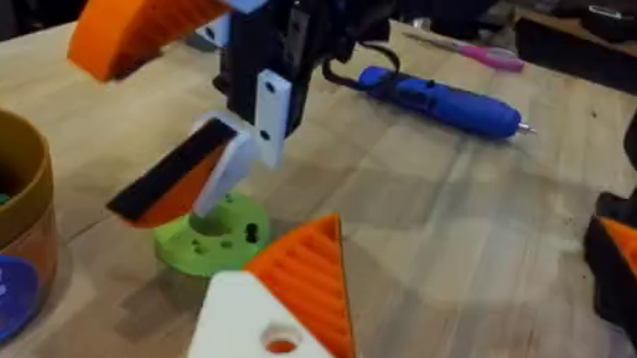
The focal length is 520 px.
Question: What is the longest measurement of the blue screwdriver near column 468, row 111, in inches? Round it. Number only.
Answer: 9

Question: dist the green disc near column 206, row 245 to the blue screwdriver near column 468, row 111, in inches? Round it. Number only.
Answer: 15

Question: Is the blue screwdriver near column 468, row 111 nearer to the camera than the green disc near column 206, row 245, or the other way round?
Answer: green disc

